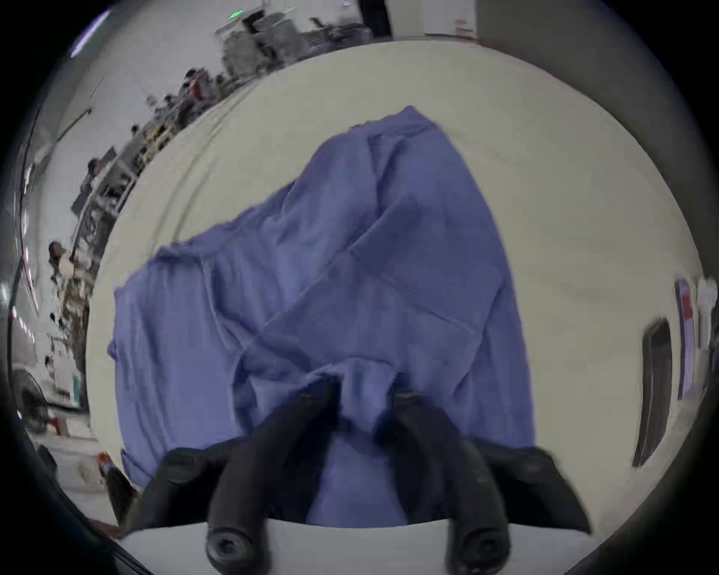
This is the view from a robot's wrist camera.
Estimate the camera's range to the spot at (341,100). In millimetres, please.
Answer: about 252 mm
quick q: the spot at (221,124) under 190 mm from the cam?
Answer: no
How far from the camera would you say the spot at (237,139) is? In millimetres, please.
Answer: about 298 mm
